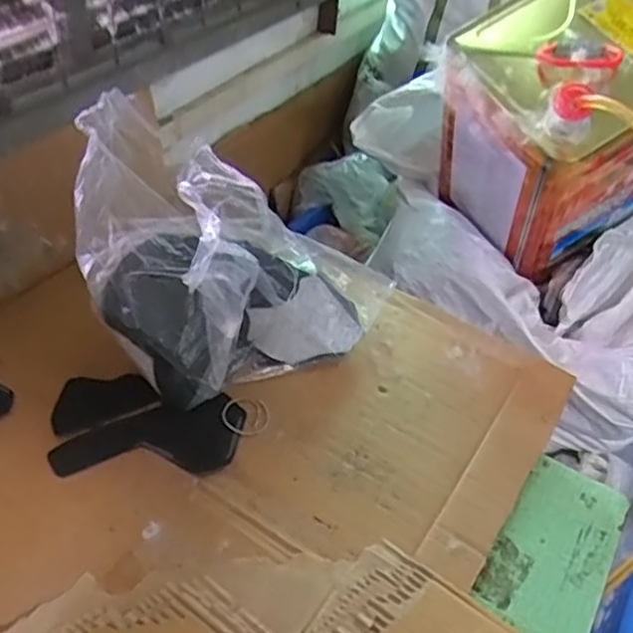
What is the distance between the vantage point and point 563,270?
1013 mm

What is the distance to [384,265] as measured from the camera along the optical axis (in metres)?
1.053

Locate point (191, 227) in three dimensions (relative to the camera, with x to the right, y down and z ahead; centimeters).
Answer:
(-12.5, -8.9, 67.5)

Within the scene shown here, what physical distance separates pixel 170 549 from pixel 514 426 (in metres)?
0.382

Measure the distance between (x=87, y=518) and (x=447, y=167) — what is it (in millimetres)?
700

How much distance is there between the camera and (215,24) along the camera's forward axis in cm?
95.0

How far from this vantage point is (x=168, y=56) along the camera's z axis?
903 mm

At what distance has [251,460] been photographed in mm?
667

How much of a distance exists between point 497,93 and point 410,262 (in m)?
0.297

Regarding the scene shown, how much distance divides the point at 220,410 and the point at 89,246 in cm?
21.1

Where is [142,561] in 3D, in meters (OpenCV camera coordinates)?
(-0.150, 0.211, 0.583)

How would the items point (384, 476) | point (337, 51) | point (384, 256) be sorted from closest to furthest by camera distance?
point (384, 476) < point (384, 256) < point (337, 51)

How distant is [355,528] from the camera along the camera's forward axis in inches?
24.57

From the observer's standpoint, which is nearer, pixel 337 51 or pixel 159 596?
pixel 159 596

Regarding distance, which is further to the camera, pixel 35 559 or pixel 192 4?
pixel 192 4

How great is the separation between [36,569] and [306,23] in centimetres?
96.7

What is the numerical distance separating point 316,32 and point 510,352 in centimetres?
71.8

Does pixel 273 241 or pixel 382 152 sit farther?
pixel 382 152

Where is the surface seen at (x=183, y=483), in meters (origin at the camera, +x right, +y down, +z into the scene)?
(-0.126, 0.158, 0.640)

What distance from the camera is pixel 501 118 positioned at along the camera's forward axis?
776 mm

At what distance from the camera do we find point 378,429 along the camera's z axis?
27.88 inches

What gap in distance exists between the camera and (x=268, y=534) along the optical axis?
2.013ft

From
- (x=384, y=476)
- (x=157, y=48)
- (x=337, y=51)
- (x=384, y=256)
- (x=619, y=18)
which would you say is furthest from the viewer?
(x=337, y=51)
